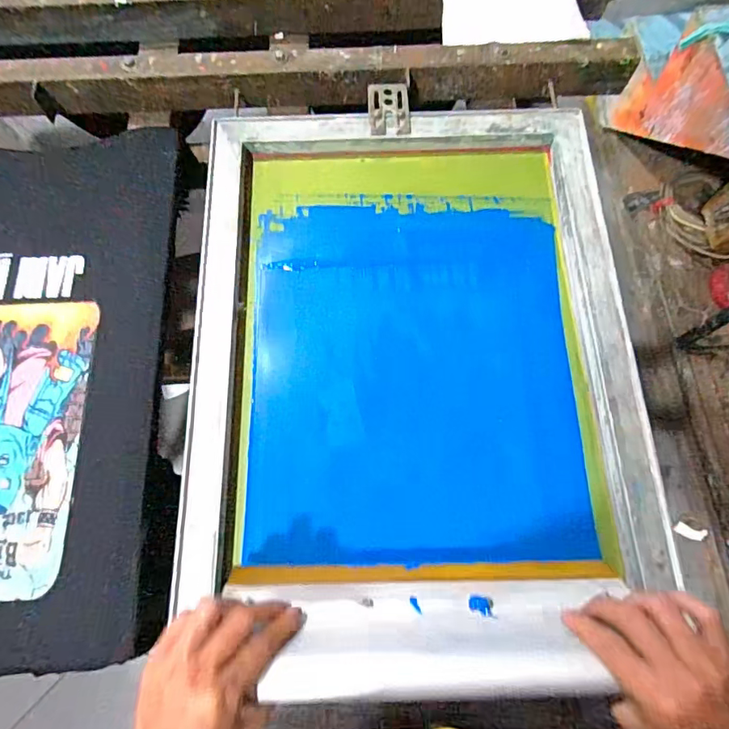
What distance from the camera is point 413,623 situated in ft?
1.25

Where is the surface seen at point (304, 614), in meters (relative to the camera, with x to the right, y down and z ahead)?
(-0.048, 0.200, 0.385)

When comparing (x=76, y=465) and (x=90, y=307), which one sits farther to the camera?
(x=90, y=307)

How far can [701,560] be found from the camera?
52.21 inches

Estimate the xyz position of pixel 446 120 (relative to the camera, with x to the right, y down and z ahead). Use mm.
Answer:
(104, -310, 614)

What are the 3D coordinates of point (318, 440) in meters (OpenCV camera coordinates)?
(-0.051, 0.083, 0.524)

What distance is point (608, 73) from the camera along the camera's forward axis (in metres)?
0.65

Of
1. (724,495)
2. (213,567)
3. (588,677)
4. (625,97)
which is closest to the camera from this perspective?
(588,677)

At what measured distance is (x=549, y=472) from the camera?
505mm

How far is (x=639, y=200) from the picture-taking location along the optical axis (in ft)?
5.28

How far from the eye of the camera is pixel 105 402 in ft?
1.76

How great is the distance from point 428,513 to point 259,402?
8.46 inches

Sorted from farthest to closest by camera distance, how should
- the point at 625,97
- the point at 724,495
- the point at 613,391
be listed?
the point at 625,97 → the point at 724,495 → the point at 613,391

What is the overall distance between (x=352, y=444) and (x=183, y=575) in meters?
0.21

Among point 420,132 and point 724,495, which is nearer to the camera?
point 420,132

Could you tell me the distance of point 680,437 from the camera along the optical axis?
1.41m

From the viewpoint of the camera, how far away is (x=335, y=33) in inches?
28.31

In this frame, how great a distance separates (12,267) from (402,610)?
589 mm

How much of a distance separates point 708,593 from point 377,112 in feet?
4.86

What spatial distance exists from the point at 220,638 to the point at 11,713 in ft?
4.69

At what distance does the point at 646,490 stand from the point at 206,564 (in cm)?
43.0

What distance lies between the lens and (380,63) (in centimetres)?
62.7

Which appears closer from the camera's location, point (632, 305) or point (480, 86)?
point (480, 86)
